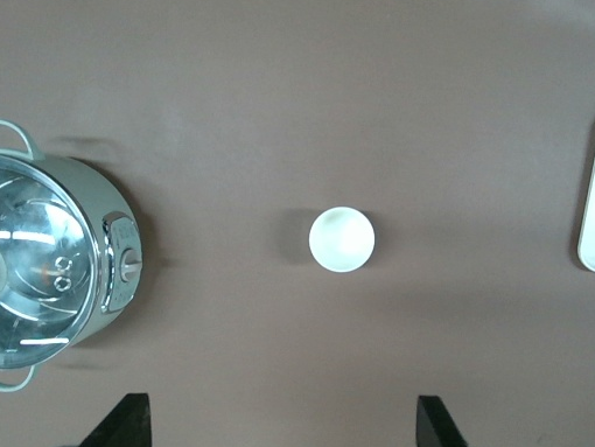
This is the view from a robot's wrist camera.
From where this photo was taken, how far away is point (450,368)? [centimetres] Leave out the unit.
62.6
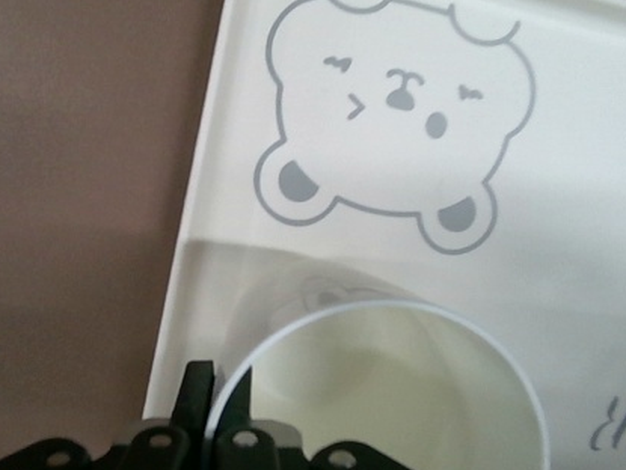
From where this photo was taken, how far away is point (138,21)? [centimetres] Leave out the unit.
19.1
